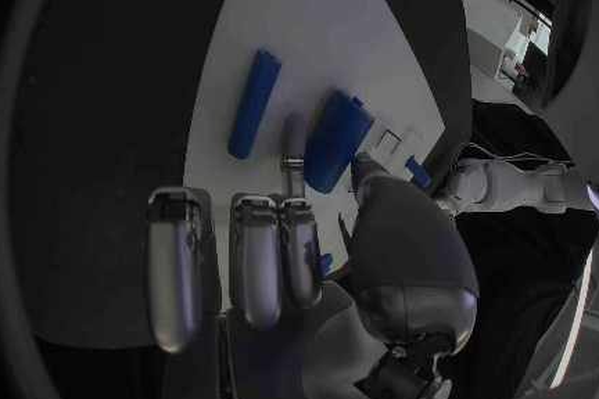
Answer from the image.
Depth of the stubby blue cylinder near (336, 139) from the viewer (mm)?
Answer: 127mm
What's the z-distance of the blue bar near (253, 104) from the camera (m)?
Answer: 0.093m
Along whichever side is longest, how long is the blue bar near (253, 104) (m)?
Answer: 0.051m
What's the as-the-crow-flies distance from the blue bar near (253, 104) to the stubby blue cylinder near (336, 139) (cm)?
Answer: 5.9cm
